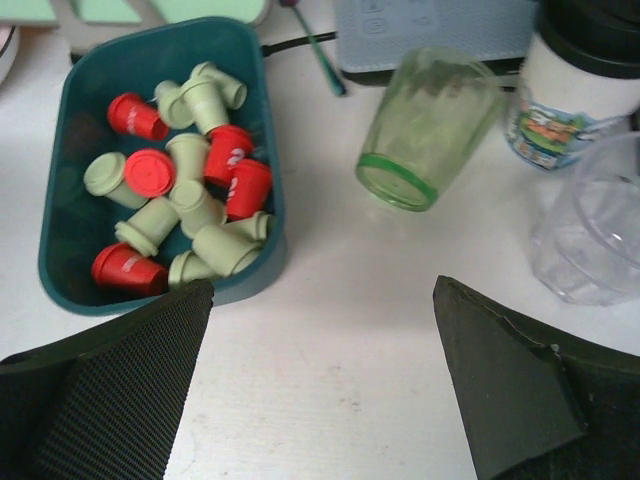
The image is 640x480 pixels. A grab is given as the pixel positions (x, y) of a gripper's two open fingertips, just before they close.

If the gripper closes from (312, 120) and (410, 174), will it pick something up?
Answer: No

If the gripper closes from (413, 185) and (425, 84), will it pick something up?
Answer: No

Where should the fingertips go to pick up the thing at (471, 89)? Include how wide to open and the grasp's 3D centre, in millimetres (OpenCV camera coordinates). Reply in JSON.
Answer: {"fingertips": [[368, 105], [476, 162]], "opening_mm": 89, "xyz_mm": [68, -78, 275]}

